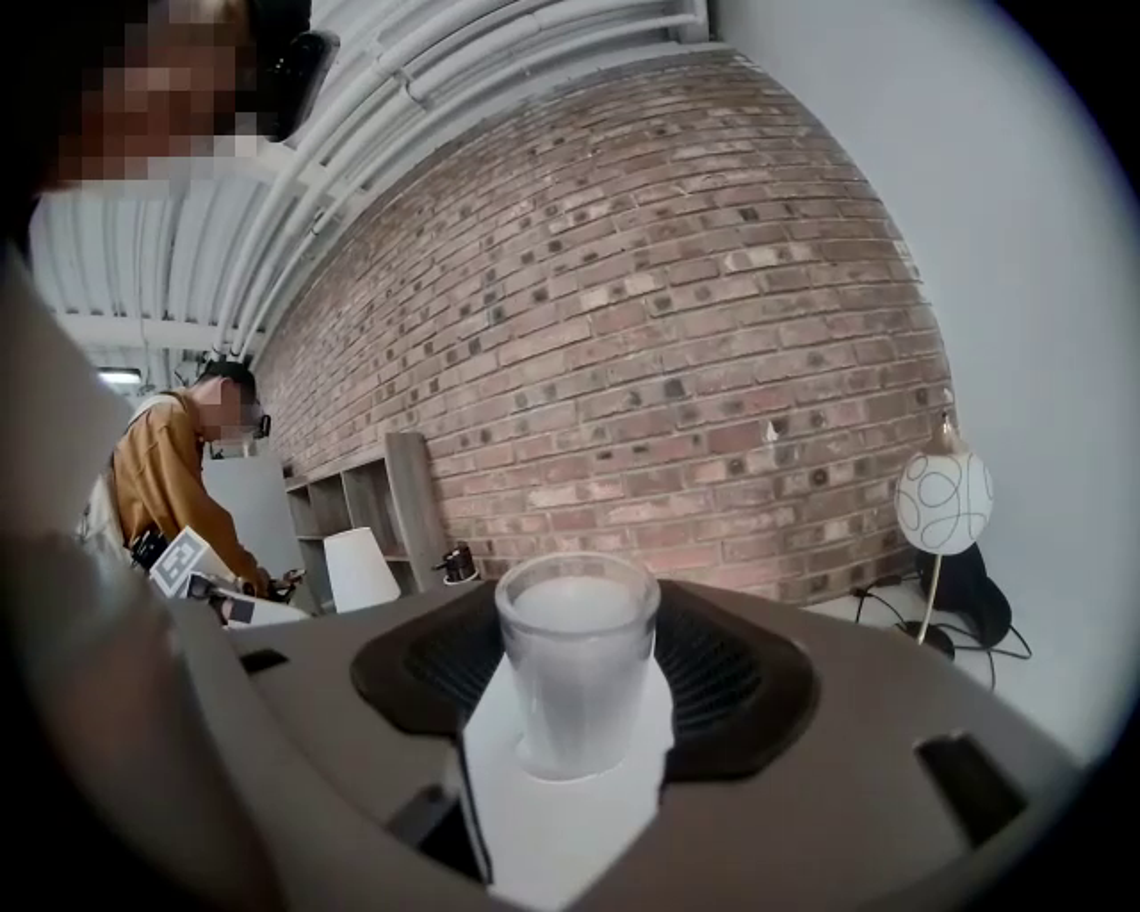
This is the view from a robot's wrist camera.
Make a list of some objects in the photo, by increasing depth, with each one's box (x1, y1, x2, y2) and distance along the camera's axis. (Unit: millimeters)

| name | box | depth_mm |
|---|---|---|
| white lampshade | [324, 527, 401, 613] | 458 |
| small black object | [433, 542, 477, 584] | 589 |
| gray wooden shelf | [287, 433, 447, 613] | 756 |

